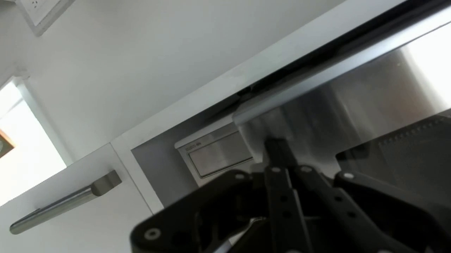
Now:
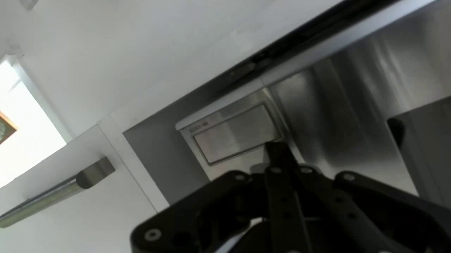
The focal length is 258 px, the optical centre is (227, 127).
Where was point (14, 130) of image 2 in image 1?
[12, 147]
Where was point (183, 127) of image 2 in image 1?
[181, 146]
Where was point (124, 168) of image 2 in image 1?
[129, 180]
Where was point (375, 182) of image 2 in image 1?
on the gripper
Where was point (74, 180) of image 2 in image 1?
[89, 188]
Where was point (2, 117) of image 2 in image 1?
[1, 134]
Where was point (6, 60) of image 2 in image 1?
[12, 81]
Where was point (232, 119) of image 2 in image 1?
[220, 140]
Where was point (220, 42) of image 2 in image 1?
[211, 83]
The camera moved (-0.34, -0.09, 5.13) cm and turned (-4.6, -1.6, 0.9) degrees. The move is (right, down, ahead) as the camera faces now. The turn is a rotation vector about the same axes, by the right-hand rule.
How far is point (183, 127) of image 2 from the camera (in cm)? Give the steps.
Same point in image 1: (181, 146)
Lens distortion: small
With the camera's turn undone = (181, 146) rotated by (4.6, 1.6, -0.9) degrees = (189, 126)
Shift in x = 189 − 183 = 6 px, too small to triangulate
Depth by eye ≈ 20.5 cm
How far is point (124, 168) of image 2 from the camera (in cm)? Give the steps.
Same point in image 1: (129, 180)
Lens distortion: small
With the camera's turn undone = (129, 180) rotated by (4.6, 1.6, -0.9) degrees = (139, 160)
Shift in x = 139 − 124 = 15 px
Pixels from centre = 139 − 227 = -88 px
Depth = (focal length × move right − pixels from centre × move ahead) ÷ shift = (258 × (-0.34) − (-88) × 5.13) ÷ 15 = (-87.72 − (-451.44)) ÷ 15 = 363.72 ÷ 15 = 24.2 cm
